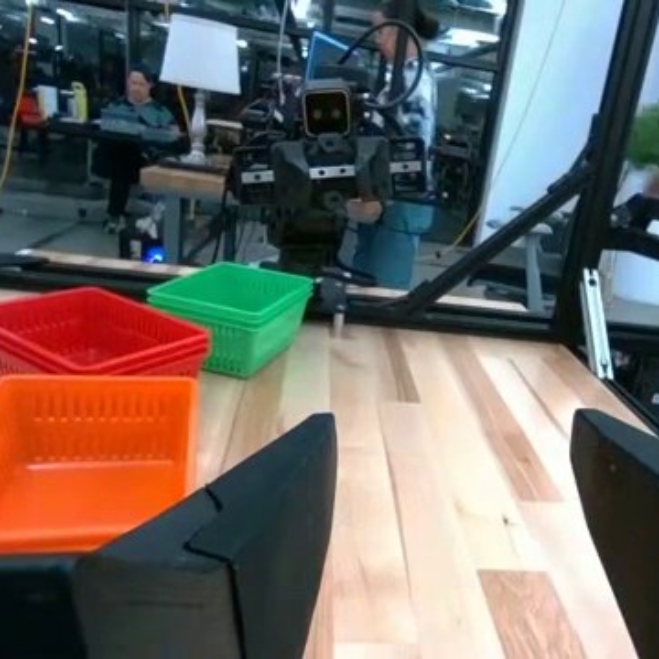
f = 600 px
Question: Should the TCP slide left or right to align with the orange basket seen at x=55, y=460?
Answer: I'm going with left.

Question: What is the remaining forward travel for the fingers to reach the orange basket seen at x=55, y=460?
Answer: It's 8.9 in.

